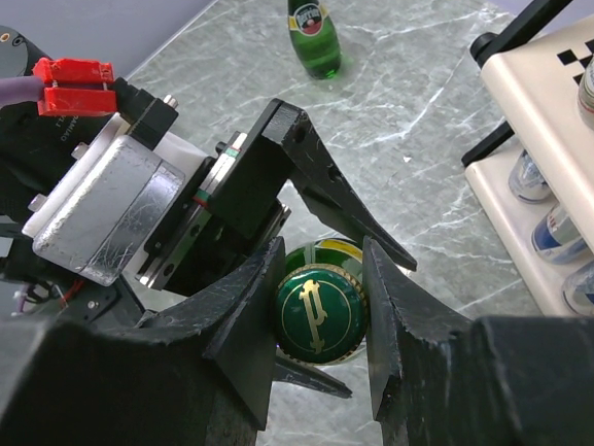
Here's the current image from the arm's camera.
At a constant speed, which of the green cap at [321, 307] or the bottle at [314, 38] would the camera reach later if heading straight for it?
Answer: the bottle
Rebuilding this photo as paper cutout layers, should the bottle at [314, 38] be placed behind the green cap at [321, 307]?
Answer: yes
